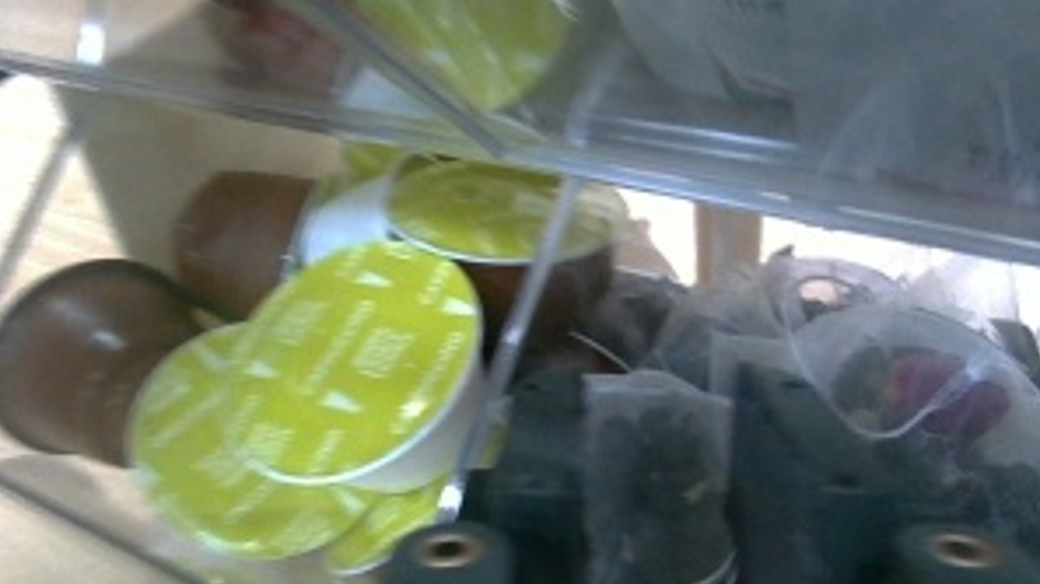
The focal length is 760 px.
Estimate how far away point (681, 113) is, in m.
0.111
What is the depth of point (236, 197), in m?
0.193
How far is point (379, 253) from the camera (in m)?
0.156
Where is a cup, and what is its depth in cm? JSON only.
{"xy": [92, 326], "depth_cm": 17.3}
